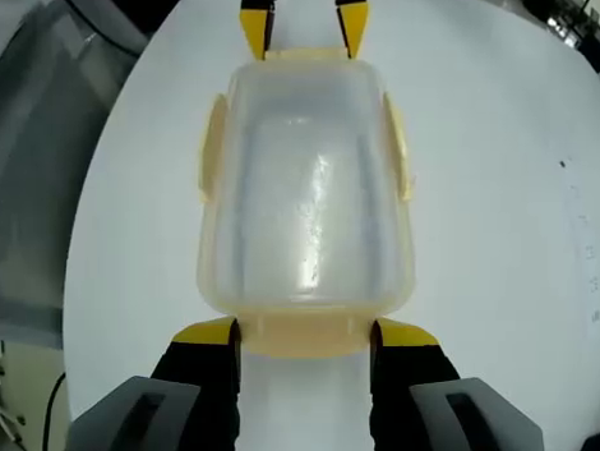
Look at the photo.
depth check: point (460,205) beyond point (432,42)? Yes or no? -> no
Less than 11 in from the camera: is that where point (202,316) is? Yes or no? -> yes
What's the camera-distance offset of point (135,220) beyond point (282,380) in inches? Digits only. -> 1.5
does point (313,417) exceed 10 in in distance from the camera
Yes or no? -> no
How far do you reckon point (202,316) is from point (313,417) in inches? Digits only. -> 4.4
